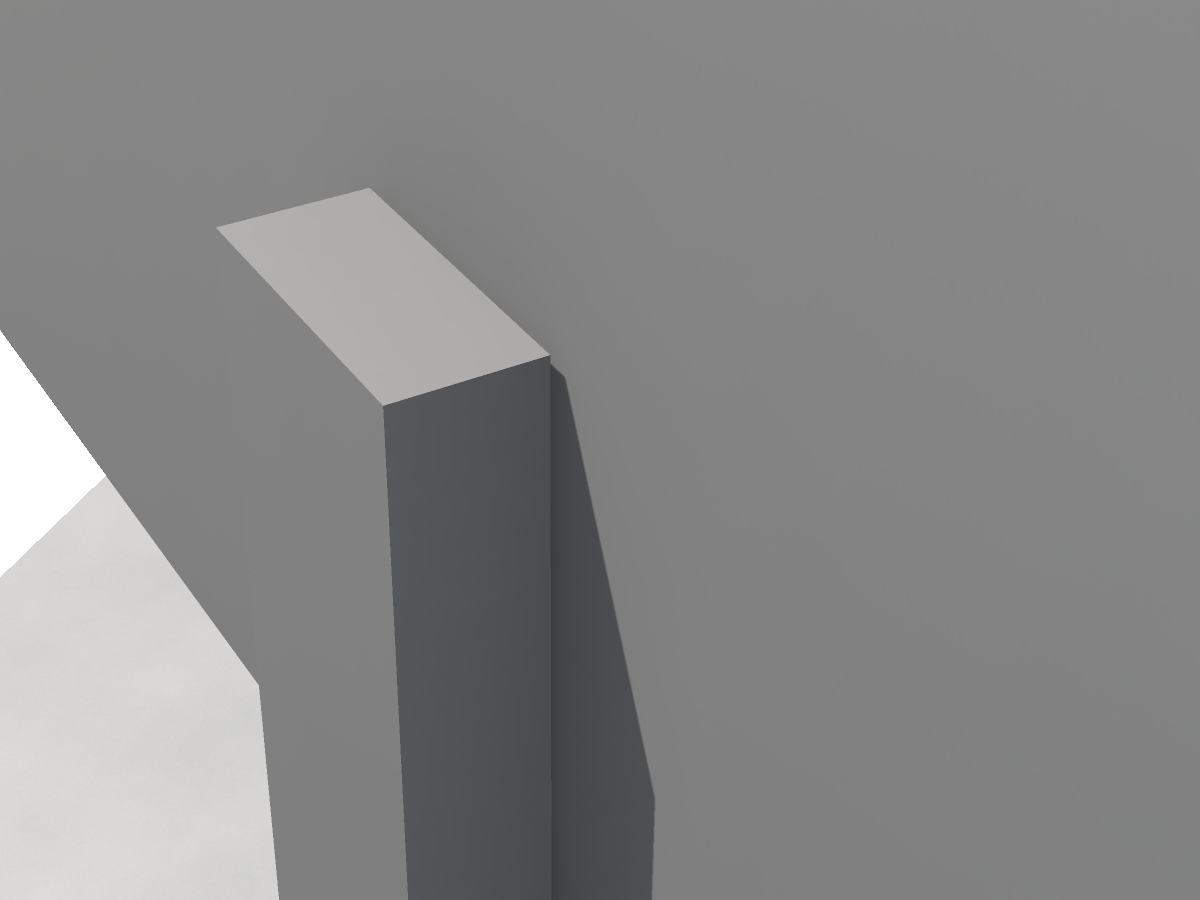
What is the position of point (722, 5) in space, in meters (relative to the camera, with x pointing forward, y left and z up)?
(0.253, -0.013, 0.048)

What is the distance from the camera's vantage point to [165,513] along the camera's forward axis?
51.3cm

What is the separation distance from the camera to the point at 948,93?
0.730 feet

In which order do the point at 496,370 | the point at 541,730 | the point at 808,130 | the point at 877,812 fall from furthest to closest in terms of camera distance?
1. the point at 541,730
2. the point at 496,370
3. the point at 877,812
4. the point at 808,130

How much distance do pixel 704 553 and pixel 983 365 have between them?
0.235ft

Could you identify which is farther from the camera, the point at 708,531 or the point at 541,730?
the point at 541,730

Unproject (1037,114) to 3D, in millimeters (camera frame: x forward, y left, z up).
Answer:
(212, -40, 30)

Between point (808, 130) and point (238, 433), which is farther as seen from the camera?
point (238, 433)

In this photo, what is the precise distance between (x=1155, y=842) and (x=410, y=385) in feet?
0.398

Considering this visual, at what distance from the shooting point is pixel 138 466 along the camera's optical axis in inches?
20.55

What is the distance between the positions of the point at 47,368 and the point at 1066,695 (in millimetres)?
385

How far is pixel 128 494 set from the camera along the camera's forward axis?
0.537 metres

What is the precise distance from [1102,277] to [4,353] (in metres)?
2.213

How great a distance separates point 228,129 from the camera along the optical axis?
0.405m

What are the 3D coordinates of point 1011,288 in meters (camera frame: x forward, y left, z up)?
(0.223, -0.039, 0.015)

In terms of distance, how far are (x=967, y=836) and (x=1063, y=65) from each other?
0.093 meters

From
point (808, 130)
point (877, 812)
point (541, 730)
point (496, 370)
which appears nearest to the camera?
point (808, 130)

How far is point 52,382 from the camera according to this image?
57.0 centimetres

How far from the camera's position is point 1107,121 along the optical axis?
20.4cm

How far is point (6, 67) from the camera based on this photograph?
0.523 metres

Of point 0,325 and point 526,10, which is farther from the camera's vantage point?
point 0,325

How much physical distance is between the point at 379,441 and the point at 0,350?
2.106m

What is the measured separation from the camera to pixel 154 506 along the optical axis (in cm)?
52.0
